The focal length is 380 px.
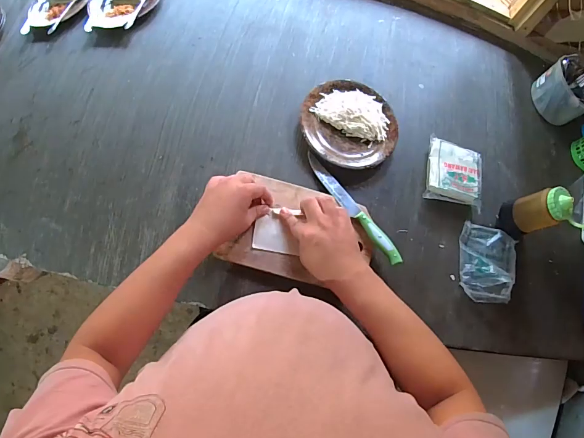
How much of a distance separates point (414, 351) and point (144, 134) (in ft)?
1.972

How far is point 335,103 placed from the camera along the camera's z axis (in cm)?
71.0

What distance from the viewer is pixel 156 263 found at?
1.559ft

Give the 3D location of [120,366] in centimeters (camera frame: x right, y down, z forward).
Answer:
(-22.8, 19.3, 44.0)

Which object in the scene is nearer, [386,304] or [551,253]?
[386,304]

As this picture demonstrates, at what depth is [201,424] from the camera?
0.237 metres

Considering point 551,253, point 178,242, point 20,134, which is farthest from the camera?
point 551,253

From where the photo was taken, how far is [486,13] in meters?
0.807

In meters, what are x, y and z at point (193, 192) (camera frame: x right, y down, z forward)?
(-0.179, -0.049, 0.672)

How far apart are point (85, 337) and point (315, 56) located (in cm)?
68.0

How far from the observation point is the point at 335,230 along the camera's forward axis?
58.4cm

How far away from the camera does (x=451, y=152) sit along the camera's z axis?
703mm

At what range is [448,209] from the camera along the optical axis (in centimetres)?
71.9

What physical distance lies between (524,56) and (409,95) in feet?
1.523

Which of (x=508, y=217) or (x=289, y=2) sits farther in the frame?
(x=289, y=2)

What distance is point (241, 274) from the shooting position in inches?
25.79

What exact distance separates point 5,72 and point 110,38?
305 millimetres

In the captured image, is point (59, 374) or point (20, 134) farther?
point (20, 134)

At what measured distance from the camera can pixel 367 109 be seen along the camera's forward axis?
28.20 inches

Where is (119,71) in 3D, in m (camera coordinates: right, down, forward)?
(-0.362, -0.326, 0.708)

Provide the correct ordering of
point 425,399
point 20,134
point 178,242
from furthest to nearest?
point 20,134 > point 178,242 > point 425,399

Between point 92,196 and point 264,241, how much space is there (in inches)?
13.28

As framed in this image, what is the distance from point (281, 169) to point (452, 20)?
64.1cm
